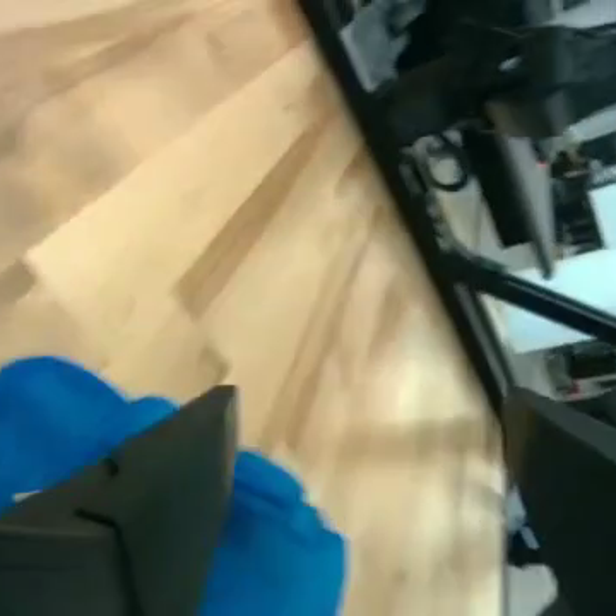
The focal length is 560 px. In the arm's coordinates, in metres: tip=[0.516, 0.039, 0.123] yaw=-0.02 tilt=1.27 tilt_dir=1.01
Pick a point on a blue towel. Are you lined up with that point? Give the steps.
Blue towel: pixel (45, 420)
Going straight down, the gripper lands at: (37, 492)
Gap right in the picture ≈ -0.006 m
Gap up in the picture ≈ 0.019 m
Picture right, in the arm's axes = (cos(yaw), sin(yaw)) = (cos(-0.02), sin(-0.02)) = (1.000, -0.020)
Picture up, in the arm's axes = (-sin(yaw), cos(yaw)) = (0.020, 1.000)
Move = gap right × picture right + gap up × picture up = -0.006 × (1.000, -0.020) + 0.019 × (0.020, 1.000) = (-0.006, 0.019) m
Target = tip + move = (0.516, 0.039) + (-0.006, 0.019) = (0.510, 0.058) m
Distance to move = √((-0.006)² + 0.019²) = 0.01992 m
Lined up (within 0.02 m)? 0.01992 < 0.02, so yes
